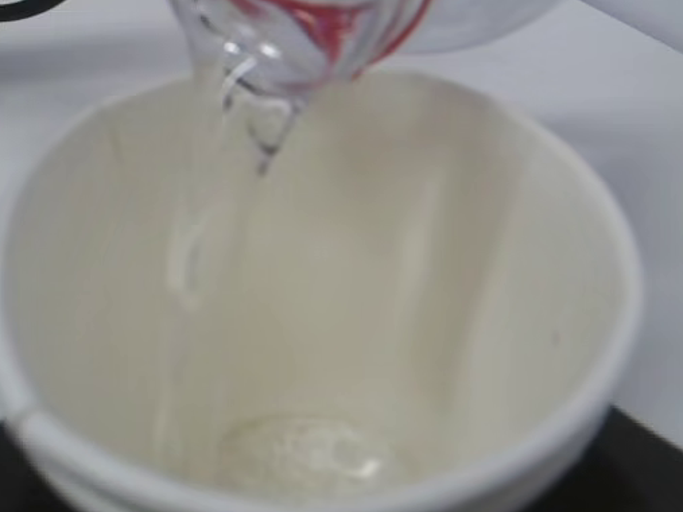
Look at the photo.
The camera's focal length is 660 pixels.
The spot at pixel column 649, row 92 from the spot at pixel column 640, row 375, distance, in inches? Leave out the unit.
10.5
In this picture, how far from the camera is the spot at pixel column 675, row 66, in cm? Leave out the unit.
47.1
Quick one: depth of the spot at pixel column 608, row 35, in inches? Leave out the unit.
20.3
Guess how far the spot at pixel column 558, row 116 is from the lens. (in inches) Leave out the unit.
15.8
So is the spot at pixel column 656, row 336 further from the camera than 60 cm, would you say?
no
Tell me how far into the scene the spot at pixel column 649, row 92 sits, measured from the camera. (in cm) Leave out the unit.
43.6
